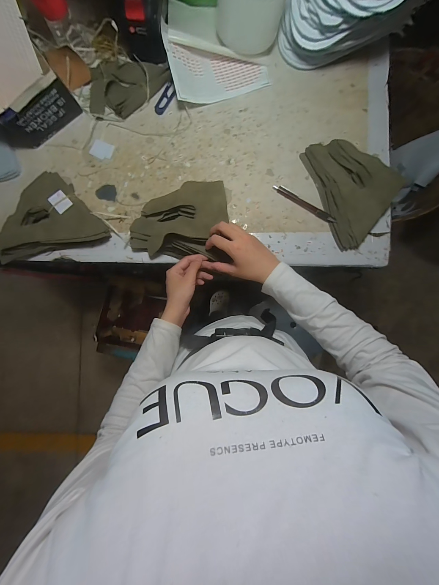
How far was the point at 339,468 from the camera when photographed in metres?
0.153

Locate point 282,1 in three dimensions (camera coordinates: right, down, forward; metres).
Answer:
(0.113, -0.526, 0.428)

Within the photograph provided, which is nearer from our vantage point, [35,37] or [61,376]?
[35,37]

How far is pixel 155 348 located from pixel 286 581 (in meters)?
0.310

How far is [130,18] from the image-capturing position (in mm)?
412

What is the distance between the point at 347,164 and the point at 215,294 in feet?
3.006

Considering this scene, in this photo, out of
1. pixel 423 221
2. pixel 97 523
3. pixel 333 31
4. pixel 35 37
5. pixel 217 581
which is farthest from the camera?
pixel 423 221

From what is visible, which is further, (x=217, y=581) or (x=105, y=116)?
(x=105, y=116)

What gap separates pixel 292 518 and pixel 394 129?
160.6cm

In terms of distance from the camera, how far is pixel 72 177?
1.620 ft

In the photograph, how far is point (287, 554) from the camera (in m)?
0.121

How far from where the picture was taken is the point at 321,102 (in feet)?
1.647

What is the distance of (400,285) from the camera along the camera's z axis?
1354 millimetres

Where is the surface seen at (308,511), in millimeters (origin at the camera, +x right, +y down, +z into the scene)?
(51, 125, 136)

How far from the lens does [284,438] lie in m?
0.171

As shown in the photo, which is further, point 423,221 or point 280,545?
point 423,221

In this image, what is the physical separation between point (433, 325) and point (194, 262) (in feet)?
5.147

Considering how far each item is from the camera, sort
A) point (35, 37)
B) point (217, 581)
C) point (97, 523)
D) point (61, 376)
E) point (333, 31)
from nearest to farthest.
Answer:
point (217, 581) → point (97, 523) → point (333, 31) → point (35, 37) → point (61, 376)

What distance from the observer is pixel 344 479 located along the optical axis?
148 millimetres

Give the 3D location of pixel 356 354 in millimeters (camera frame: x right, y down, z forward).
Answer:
(200, 91, 347)

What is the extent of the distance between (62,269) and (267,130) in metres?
1.106

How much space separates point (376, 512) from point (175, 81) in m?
0.647

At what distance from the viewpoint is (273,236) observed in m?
0.497
